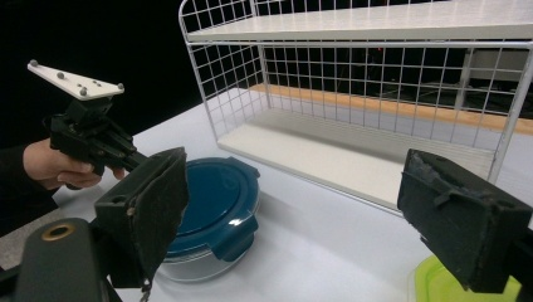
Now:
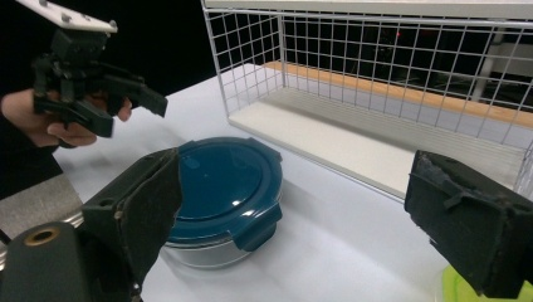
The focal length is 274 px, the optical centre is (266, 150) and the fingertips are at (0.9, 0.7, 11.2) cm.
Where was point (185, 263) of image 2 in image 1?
[171, 278]
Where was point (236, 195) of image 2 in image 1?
[216, 210]
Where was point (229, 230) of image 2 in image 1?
[208, 242]
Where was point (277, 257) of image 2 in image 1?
[258, 266]
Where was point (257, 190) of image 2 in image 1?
[235, 204]
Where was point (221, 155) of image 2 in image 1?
[205, 175]
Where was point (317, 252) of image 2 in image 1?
[296, 259]
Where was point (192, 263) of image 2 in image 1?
[179, 278]
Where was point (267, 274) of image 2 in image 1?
[249, 283]
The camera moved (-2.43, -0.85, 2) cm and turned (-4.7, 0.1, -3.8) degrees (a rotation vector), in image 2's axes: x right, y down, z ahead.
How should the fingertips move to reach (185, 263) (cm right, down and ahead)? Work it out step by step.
Match in image 1: (171, 278)
Lens distortion: small
With the camera's turn undone = (171, 278) rotated by (4.7, -0.1, 3.8) degrees = (166, 245)
Parallax in x = 166 - 185 = -19 px
Pixels from centre = 166 - 266 = -100 px
Depth = (focal length * move right - pixels from centre * move ahead) / parallax = (274 * (-2.43) - (-100) * 2) / (-19) = (-665.82 - (-200)) / (-19) = -465.82 / (-19) = 24.5 cm
Right of the camera = (x - centre x) * depth / focal length = (185 - 266) * 24.5 / 274 = -7.2 cm
Down from the camera = (y - centre y) * depth / focal length = (263 - 150) * 24.5 / 274 = 10.1 cm
Offset = (right, down, depth) - fingertips = (-7.2, 10.1, 24.5) - (0.9, 0.7, 11.2) = (-8.1, 9.4, 13.3) cm
Between the fingers? no
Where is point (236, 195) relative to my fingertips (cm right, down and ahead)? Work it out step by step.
Match in image 1: (216, 210)
Lens distortion: small
With the camera's turn undone = (216, 210) rotated by (4.7, -0.1, 3.8) degrees = (213, 183)
Parallax in x = 213 - 236 = -23 px
Pixels from centre = 213 - 266 = -53 px
Depth = (focal length * move right - pixels from centre * move ahead) / parallax = (274 * (-2.43) - (-53) * 2) / (-23) = (-665.82 - (-106)) / (-23) = -559.82 / (-23) = 24.3 cm
Right of the camera = (x - centre x) * depth / focal length = (236 - 266) * 24.3 / 274 = -2.7 cm
Down from the camera = (y - centre y) * depth / focal length = (195 - 150) * 24.3 / 274 = 4.0 cm
Offset = (right, down, depth) - fingertips = (-2.7, 4.0, 24.3) - (0.9, 0.7, 11.2) = (-3.6, 3.3, 13.1) cm
Between the fingers? no
